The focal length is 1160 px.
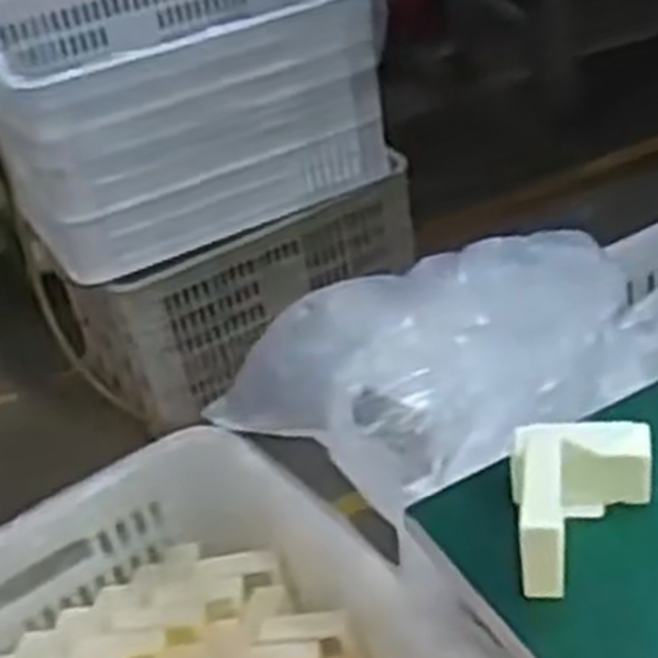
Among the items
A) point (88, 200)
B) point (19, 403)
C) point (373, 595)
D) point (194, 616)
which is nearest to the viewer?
point (373, 595)

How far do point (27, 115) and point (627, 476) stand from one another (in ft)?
3.71

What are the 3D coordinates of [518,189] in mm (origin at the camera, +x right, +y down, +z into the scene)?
(420, -306, 2576)

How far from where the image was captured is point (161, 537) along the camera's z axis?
39.19 inches

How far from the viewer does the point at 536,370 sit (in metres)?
0.87

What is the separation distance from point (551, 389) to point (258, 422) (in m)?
0.22

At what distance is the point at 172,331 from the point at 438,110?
4.382 feet

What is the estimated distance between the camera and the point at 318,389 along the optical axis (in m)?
0.85

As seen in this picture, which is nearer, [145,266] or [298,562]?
[298,562]

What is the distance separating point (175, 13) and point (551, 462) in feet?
4.68

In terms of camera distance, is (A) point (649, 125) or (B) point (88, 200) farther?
(A) point (649, 125)

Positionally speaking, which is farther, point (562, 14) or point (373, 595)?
point (562, 14)

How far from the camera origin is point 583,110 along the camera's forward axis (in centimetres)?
232.4

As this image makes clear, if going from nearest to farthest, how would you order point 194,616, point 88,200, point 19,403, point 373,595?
point 373,595, point 194,616, point 88,200, point 19,403

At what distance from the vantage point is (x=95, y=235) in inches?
65.22

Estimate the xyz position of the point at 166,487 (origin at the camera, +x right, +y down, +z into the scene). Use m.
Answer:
(-0.133, 0.131, 0.973)

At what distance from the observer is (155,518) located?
0.98 metres

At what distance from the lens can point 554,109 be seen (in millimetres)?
2382

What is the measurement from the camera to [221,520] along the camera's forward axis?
101.2 centimetres

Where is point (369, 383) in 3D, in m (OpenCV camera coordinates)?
(0.031, 0.042, 0.889)

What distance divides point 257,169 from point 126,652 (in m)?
0.90

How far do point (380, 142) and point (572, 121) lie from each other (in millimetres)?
756

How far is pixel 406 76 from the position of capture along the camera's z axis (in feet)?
9.47
